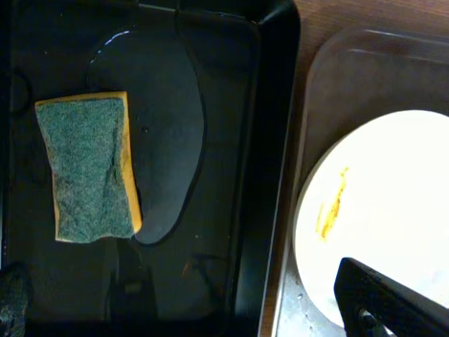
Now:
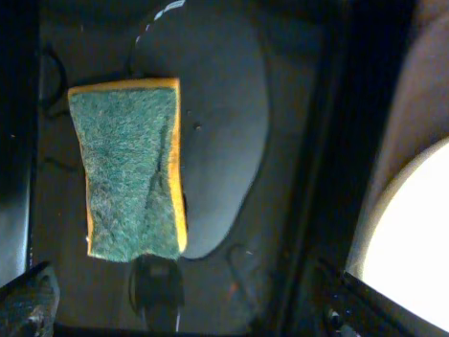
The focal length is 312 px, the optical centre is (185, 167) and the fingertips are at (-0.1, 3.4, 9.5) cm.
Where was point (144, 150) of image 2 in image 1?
[100, 149]
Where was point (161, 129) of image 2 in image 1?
[112, 131]
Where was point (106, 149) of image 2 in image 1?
[68, 149]
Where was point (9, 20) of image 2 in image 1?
out of view
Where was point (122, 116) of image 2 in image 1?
[80, 121]
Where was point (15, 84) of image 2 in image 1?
out of view
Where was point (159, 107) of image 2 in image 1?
[110, 113]
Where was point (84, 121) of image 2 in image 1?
[49, 126]
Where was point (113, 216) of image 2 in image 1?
[76, 204]
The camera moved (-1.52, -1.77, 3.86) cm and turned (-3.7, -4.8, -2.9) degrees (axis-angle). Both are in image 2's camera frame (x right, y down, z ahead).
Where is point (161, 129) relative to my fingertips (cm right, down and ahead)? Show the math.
Same point in image 1: (112, 131)
Lens distortion: small
Without the rotation = (112, 131) rotated by (3.7, 4.8, 2.9) degrees = (141, 108)
Disparity in y = 108 - 129 = -21 px
Pixels from centre = 108 - 167 = -59 px
Depth = (focal length * move down - pixels from centre * move ahead) / disparity = (312 * (-1.77) - (-59) * 3.86) / (-21) = (-552.24 - (-227.74)) / (-21) = -324.5 / (-21) = 15.5 cm
Right of the camera = (x - centre x) * depth / focal length = (161 - 185) * 15.5 / 312 = -1.2 cm
Down from the camera = (y - centre y) * depth / focal length = (129 - 167) * 15.5 / 312 = -1.9 cm
From the fingertips = (right, down, depth) - fingertips = (-1.2, -1.9, 15.5) - (-0.1, 3.4, 9.5) = (-1.1, -5.3, 6.0) cm
Between the fingers? no
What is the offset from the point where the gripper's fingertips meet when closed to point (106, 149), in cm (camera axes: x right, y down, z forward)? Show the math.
Same point in image 1: (68, 149)
Lens distortion: small
Without the rotation = (68, 149) rotated by (3.7, 4.8, 2.9) degrees = (98, 124)
Disparity in y = 124 - 149 = -25 px
Pixels from centre = 124 - 167 = -43 px
Depth = (focal length * move down - pixels from centre * move ahead) / disparity = (312 * (-1.77) - (-43) * 3.86) / (-25) = (-552.24 - (-165.98)) / (-25) = -386.26 / (-25) = 15.5 cm
Right of the camera = (x - centre x) * depth / focal length = (106 - 185) * 15.5 / 312 = -3.9 cm
Down from the camera = (y - centre y) * depth / focal length = (149 - 167) * 15.5 / 312 = -0.9 cm
From the fingertips = (right, down, depth) - fingertips = (-3.9, -0.9, 15.5) - (-0.1, 3.4, 9.5) = (-3.8, -4.3, 6.0) cm
Between the fingers? no
